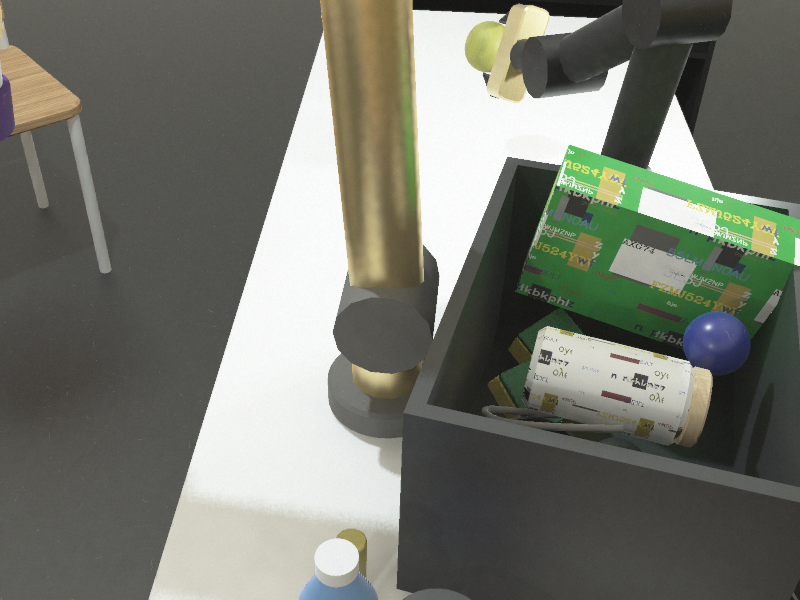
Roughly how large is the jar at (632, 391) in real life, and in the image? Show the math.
True size ≈ 14.9 cm
Edges: (530, 366), (707, 410)
Apparent size = sqrt((707 - 530)^2 + (410 - 366)^2) = 182 px
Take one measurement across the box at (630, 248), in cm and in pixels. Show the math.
True size ≈ 23.4 cm
Edges: (541, 219), (779, 297)
Apparent size = sqrt((779 - 541)^2 + (297 - 219)^2) = 250 px
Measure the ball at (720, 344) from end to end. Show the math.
True size ≈ 5.5 cm
Edges: (687, 328), (746, 357)
Apparent size = sqrt((746 - 687)^2 + (357 - 328)^2) = 66 px
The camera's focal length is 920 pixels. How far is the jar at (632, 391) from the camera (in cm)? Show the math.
Distance from the camera = focal length * true size / apparent size = 920 * 14.9 / 182 = 75.3 cm
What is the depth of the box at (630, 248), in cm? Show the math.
Distance from the camera = focal length * true size / apparent size = 920 * 23.4 / 250 = 86.1 cm
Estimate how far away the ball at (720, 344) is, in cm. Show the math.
Distance from the camera = focal length * true size / apparent size = 920 * 5.5 / 66 = 76.7 cm
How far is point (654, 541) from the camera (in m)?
0.683
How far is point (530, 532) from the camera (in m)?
0.716
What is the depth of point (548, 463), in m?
0.665
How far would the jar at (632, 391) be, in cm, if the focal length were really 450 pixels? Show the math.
Distance from the camera = focal length * true size / apparent size = 450 * 14.9 / 182 = 36.8 cm
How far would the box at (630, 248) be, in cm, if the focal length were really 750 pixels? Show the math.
Distance from the camera = focal length * true size / apparent size = 750 * 23.4 / 250 = 70.2 cm
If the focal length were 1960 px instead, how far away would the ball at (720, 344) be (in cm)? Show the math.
Distance from the camera = focal length * true size / apparent size = 1960 * 5.5 / 66 = 163.3 cm
